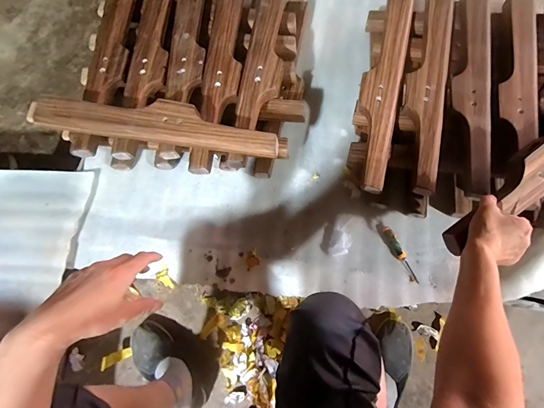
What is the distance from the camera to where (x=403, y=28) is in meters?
0.70

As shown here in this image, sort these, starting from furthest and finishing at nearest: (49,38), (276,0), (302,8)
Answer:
1. (49,38)
2. (302,8)
3. (276,0)

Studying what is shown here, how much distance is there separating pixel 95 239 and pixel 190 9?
622 millimetres

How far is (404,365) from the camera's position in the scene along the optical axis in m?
0.71

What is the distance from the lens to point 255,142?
0.63 m

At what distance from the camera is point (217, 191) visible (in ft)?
2.60

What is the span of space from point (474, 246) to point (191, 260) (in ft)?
1.92

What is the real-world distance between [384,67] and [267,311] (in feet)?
2.17

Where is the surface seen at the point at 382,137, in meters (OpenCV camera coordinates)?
(0.239, -0.142, 0.632)

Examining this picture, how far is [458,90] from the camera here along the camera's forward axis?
2.105 feet

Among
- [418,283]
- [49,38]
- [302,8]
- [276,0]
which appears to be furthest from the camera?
[49,38]

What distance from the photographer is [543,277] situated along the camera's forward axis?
580 millimetres

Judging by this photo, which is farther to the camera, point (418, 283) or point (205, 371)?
point (205, 371)

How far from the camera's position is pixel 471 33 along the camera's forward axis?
67.7cm

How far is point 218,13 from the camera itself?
799 mm

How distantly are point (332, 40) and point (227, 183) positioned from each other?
1.687 feet

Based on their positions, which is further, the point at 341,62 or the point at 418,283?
the point at 341,62

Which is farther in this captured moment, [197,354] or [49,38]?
[49,38]

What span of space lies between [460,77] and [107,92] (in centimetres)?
82.9

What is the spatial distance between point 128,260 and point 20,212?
0.61 meters

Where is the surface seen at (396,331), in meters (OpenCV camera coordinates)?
(0.314, 0.321, 0.737)

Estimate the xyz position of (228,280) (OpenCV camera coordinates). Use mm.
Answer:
(-95, 174, 717)

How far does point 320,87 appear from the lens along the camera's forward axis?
826mm
